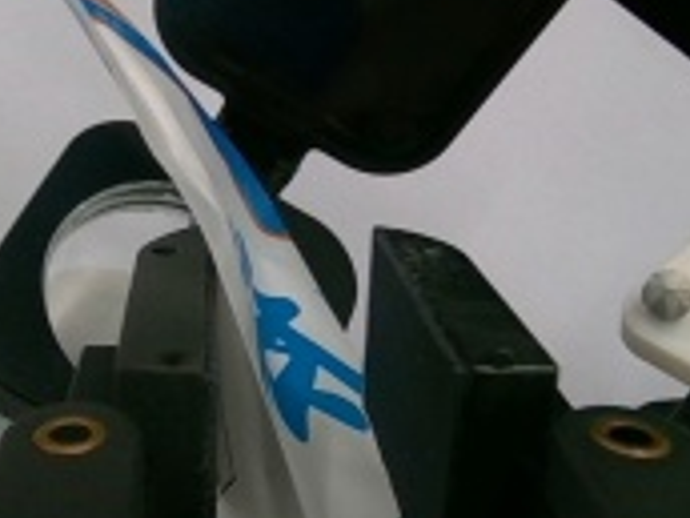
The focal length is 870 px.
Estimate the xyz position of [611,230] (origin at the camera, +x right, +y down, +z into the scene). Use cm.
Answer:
(10.8, -1.1, 38.3)

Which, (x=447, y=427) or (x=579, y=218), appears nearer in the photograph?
(x=447, y=427)

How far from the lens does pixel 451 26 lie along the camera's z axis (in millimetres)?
182

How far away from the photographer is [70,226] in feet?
0.582

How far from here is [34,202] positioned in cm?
17.4

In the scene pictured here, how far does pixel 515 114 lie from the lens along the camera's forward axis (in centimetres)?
39.2

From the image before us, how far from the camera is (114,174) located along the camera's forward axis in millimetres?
187

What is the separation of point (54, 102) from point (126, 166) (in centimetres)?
11.5

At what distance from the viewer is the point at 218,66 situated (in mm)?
194

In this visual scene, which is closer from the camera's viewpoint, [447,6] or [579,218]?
[447,6]

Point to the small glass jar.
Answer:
[110, 238]

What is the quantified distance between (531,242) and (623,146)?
0.088 m

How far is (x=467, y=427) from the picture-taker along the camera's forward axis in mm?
82

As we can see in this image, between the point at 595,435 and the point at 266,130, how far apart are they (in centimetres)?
13.7

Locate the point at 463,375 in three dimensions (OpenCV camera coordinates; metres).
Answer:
(0.010, 0.011, 0.081)

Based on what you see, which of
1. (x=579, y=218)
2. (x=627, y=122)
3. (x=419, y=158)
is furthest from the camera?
(x=627, y=122)

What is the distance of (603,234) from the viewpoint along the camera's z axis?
1.245ft
